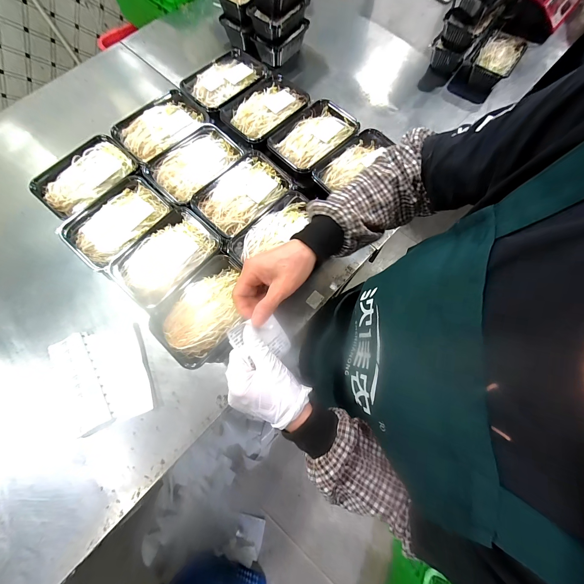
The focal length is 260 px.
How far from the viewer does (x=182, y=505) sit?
1.206 m

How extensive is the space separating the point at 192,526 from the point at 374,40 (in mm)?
2167

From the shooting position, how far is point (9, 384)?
59.3 cm

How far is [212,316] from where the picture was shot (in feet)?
1.456

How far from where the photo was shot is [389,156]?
34.4 centimetres

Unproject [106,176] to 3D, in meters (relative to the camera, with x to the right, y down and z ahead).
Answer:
(-0.377, -0.235, 0.530)

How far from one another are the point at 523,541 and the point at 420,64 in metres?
1.244

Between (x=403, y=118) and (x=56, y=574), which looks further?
(x=403, y=118)

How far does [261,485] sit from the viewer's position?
128.4cm

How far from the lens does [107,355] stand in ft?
1.984

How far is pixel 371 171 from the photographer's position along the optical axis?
0.339 metres

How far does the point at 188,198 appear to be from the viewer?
0.507 metres

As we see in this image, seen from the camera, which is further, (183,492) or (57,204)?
(183,492)

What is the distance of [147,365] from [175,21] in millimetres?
1298

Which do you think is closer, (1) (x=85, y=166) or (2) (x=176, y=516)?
(1) (x=85, y=166)

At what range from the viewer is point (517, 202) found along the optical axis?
185 mm

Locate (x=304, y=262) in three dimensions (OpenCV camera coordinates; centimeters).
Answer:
(1.4, -3.4, 30.1)

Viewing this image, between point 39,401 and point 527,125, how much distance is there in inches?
35.47

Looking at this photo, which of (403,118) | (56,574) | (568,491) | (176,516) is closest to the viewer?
(568,491)

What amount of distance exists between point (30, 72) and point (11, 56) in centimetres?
9.1

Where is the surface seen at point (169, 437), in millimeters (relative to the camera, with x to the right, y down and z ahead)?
(-263, 314, 564)

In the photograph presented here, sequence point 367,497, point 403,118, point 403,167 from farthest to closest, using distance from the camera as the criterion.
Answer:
point 403,118 > point 403,167 > point 367,497

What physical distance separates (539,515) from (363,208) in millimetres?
302
